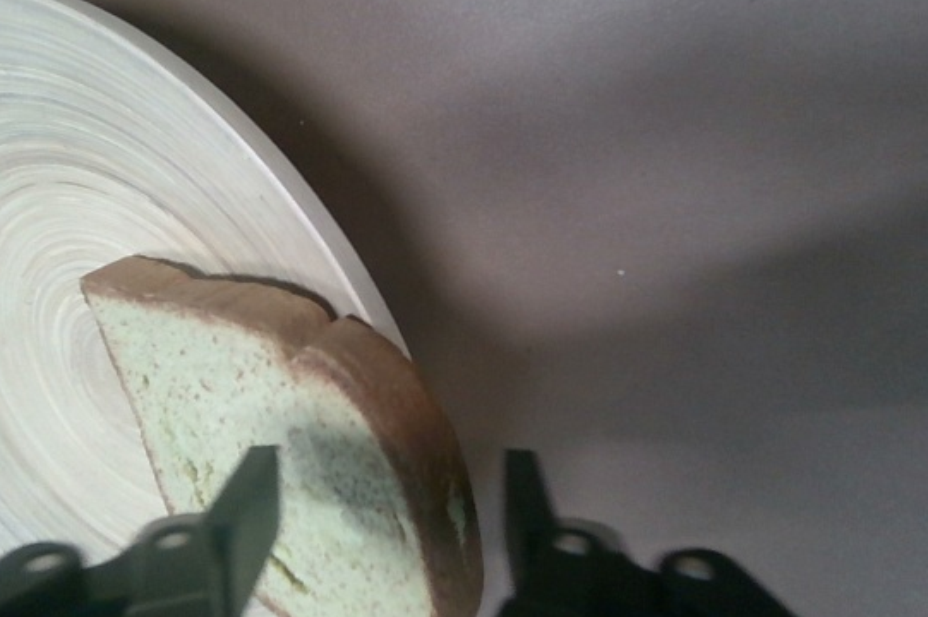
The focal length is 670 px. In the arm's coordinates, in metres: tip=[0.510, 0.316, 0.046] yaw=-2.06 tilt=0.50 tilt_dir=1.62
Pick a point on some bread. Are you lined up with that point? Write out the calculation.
Bread: pixel (230, 365)
Where the gripper would land: (394, 485)
Offset right in the picture ≈ -0.047 m
Offset up in the picture ≈ 0.024 m
Picture right, in the arm's axes = (cos(yaw), sin(yaw)) = (cos(-2.06), sin(-2.06)) = (-0.470, -0.883)
Picture up, in the arm's axes = (-sin(yaw), cos(yaw)) = (0.883, -0.470)
Move = offset right * picture right + offset up * picture up = -0.047 * (-0.470, -0.883) + 0.024 * (0.883, -0.470) = (0.043, 0.030) m
Goal = tip + move = (0.510, 0.316) + (0.043, 0.030) = (0.553, 0.346) m
Length of the move = sqrt(0.043^2 + 0.030^2) = 0.052 m
Lined up (within 0.02 m)? 0.052 >= 0.02, so no
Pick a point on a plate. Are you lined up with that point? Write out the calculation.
Plate: pixel (59, 146)
Where the gripper would land: (394, 485)
Offset right in the picture ≈ -0.138 m
Offset up in the picture ≈ 0.068 m
Picture right, in the arm's axes = (cos(yaw), sin(yaw)) = (cos(-2.06), sin(-2.06)) = (-0.470, -0.883)
Picture up, in the arm's axes = (-sin(yaw), cos(yaw)) = (0.883, -0.470)
Move = offset right * picture right + offset up * picture up = -0.138 * (-0.470, -0.883) + 0.068 * (0.883, -0.470) = (0.125, 0.090) m
Goal = tip + move = (0.510, 0.316) + (0.125, 0.090) = (0.635, 0.406) m
Length of the move = sqrt(0.125^2 + 0.090^2) = 0.154 m
Lined up (within 0.02 m)? 0.154 >= 0.02, so no
